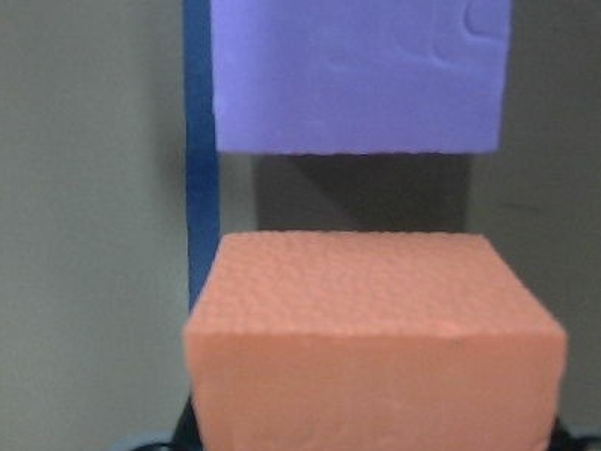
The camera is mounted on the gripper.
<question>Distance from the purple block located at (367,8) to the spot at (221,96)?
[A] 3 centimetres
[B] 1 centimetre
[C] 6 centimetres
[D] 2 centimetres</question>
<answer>A</answer>
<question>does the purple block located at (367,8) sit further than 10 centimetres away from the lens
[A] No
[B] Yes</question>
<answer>B</answer>
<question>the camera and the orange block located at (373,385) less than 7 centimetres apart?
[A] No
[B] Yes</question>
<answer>A</answer>
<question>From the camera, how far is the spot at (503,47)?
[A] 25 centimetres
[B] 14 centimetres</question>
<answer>B</answer>
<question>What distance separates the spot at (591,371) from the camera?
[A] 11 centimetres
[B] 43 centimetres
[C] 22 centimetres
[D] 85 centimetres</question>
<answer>C</answer>
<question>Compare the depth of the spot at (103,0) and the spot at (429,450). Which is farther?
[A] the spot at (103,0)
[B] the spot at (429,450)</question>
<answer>A</answer>
